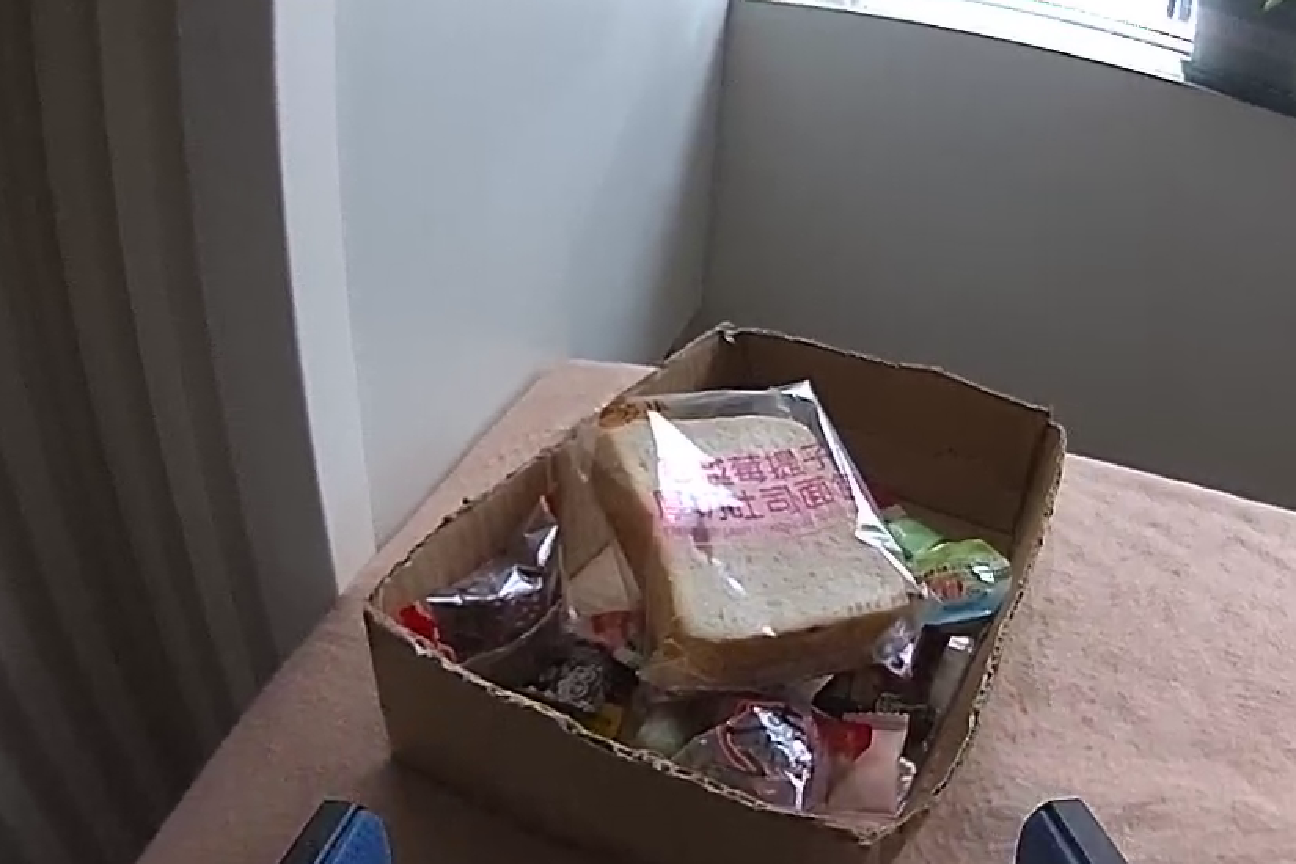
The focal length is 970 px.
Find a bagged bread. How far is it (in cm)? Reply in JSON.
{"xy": [754, 531], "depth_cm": 29.9}
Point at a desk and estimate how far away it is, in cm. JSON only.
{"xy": [1270, 701], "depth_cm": 34.5}
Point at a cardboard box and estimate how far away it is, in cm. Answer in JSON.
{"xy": [721, 858], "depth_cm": 21.6}
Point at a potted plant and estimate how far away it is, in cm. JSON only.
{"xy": [1265, 29], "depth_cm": 66.5}
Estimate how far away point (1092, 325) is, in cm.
85.5
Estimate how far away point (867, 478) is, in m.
0.436
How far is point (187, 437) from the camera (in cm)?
31.1
